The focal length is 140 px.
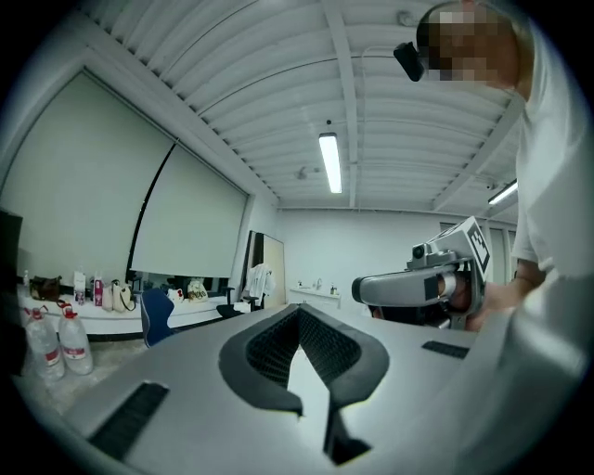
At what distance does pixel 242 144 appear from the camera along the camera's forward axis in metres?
2.02

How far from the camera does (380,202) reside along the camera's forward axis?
3.06m

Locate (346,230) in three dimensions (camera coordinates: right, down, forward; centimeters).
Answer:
(120.5, -14.3, 332.0)

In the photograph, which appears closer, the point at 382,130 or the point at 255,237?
the point at 382,130

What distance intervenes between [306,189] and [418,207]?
9.020 ft

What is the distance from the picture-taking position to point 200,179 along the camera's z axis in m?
1.99

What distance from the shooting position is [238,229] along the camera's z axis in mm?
2894

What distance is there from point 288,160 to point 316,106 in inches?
45.10

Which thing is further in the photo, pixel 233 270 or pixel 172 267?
pixel 233 270

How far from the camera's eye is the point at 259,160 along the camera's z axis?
2.40 metres

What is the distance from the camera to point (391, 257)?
2838 mm

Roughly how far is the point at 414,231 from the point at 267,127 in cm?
368.6

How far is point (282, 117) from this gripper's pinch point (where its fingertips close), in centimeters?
213.5

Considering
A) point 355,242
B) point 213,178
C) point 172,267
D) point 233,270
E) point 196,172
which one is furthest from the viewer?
point 355,242

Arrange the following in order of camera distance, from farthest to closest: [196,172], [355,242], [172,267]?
[355,242], [196,172], [172,267]

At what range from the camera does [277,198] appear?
3.85 metres

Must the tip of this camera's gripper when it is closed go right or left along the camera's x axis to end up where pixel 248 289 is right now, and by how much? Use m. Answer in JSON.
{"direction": "left", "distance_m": 0.868}

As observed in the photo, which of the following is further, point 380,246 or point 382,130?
point 380,246

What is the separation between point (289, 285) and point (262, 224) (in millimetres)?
1661

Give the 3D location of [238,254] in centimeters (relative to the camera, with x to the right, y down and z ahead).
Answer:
(-122.1, 38.4, 279.1)

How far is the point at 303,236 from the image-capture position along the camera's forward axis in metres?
3.64

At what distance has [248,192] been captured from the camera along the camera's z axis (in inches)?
119.25

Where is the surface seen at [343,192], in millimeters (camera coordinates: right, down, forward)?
(1081, -1024, 3097)

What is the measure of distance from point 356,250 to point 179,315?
11.746 feet

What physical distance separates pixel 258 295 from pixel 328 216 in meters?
2.49

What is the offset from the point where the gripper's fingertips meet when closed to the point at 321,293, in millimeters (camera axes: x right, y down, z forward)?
(488, 1127, 2628)

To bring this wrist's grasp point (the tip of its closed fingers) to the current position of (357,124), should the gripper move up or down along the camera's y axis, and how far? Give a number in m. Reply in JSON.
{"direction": "up", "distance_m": 1.470}
